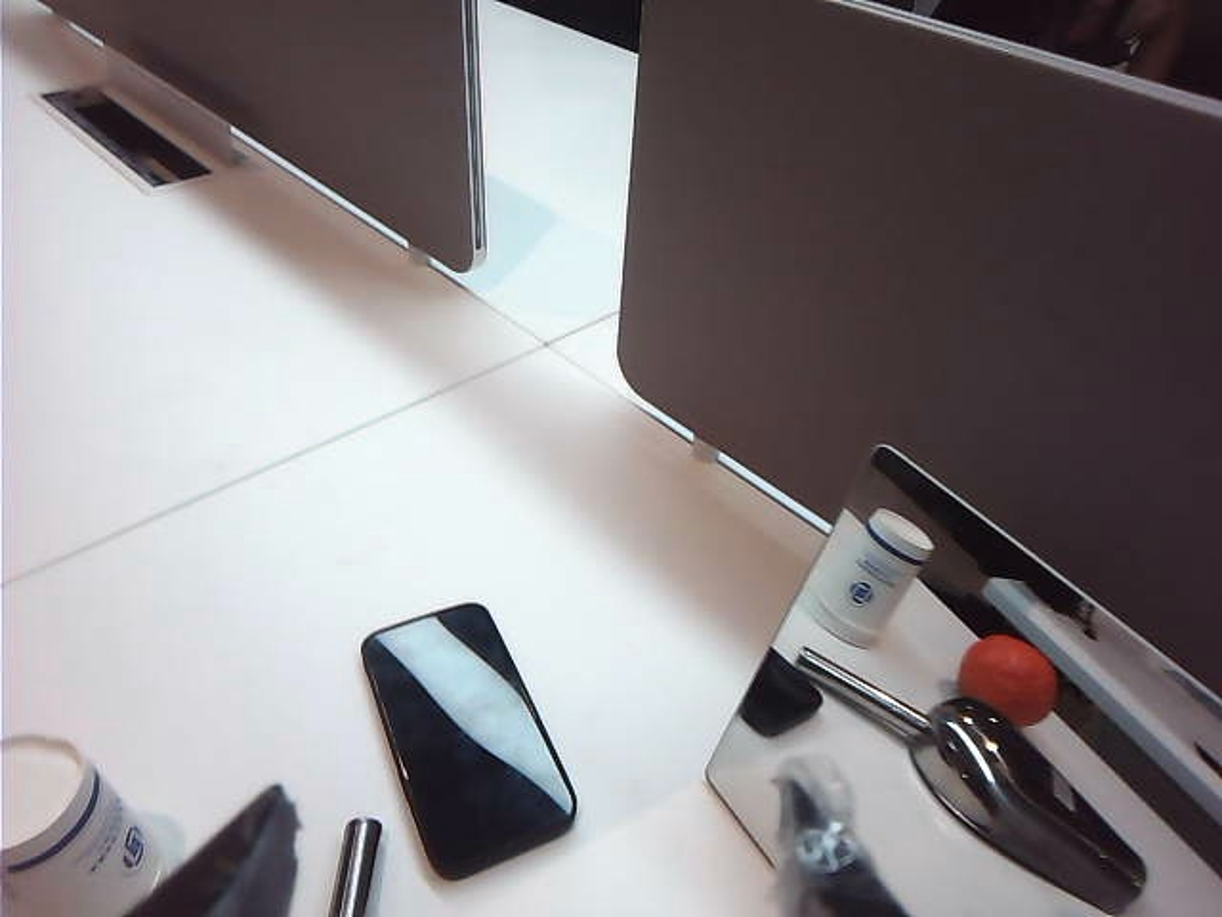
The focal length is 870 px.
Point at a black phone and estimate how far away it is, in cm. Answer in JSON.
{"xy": [489, 793], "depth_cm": 46.3}
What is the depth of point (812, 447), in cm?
60.1
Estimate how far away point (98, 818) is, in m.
0.37
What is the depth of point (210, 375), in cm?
73.2
